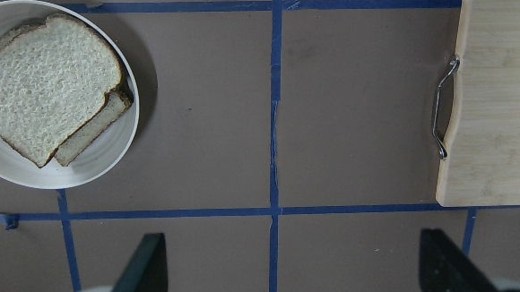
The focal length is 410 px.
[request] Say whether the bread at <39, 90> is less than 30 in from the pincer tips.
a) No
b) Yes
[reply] b) Yes
